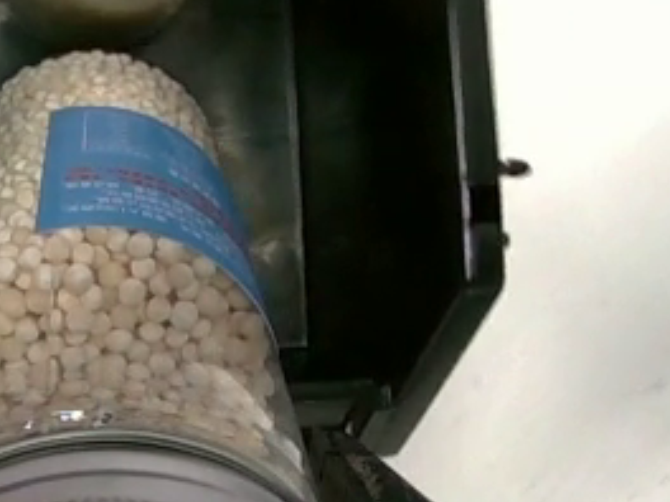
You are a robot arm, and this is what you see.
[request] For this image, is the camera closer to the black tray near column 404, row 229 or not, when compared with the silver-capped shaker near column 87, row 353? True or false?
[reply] False.
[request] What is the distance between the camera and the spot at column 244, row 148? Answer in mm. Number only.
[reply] 263
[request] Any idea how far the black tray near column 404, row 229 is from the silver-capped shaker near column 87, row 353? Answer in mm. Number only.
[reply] 123
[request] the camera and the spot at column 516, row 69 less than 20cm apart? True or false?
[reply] False.
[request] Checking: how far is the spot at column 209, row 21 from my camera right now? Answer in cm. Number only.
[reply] 26.0
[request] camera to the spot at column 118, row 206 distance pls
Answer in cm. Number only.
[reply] 14.3
